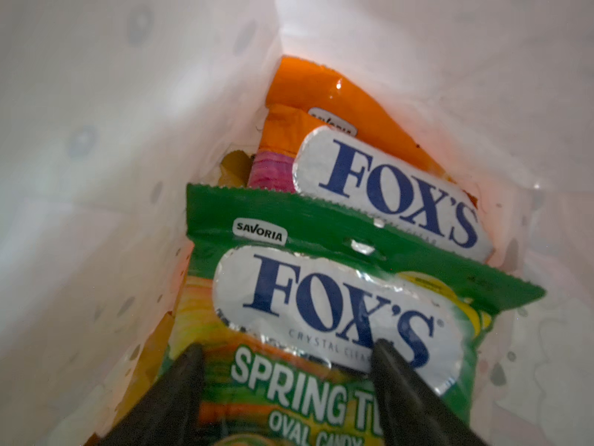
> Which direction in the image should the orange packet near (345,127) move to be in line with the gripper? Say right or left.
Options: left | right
left
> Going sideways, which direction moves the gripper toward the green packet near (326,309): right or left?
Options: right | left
right
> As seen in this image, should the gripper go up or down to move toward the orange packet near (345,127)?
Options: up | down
up
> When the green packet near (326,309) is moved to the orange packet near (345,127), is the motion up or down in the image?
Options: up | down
up
